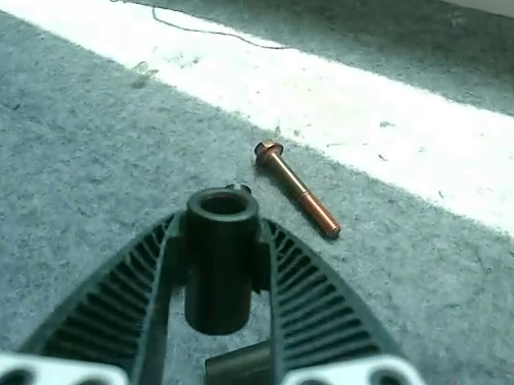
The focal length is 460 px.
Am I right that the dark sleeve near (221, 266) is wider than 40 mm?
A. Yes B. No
B
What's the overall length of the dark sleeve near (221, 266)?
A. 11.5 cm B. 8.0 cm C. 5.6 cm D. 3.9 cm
D
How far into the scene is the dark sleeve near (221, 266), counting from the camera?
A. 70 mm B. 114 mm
B
